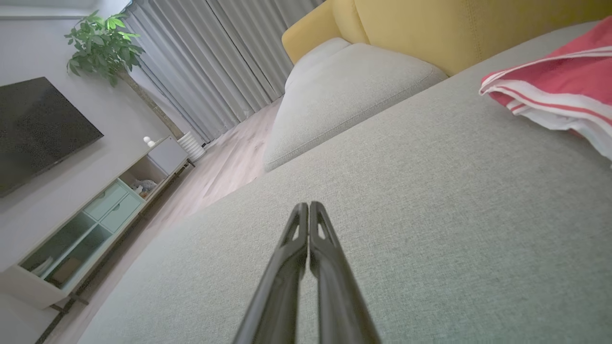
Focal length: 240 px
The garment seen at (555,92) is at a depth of 19.0 cm.
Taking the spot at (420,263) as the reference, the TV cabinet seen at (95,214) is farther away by 165.7 cm.
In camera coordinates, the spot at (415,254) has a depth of 19.2 cm.
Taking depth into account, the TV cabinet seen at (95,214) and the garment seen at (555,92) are 254.1 cm apart.
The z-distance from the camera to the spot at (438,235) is 19.2 cm.
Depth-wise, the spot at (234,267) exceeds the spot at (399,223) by 8.6 cm.
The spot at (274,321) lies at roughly 5.7 cm from the camera.
